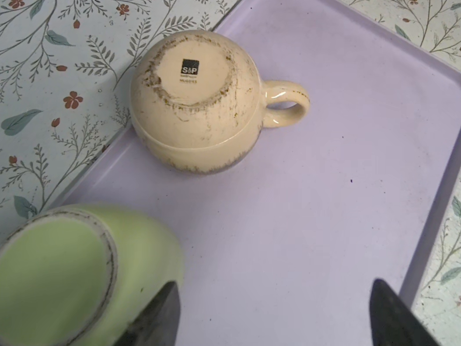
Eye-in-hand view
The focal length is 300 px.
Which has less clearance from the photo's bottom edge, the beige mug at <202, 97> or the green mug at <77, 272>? The green mug
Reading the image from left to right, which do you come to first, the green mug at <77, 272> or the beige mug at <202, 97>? The green mug
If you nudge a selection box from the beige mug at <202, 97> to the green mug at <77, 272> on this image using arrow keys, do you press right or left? Left
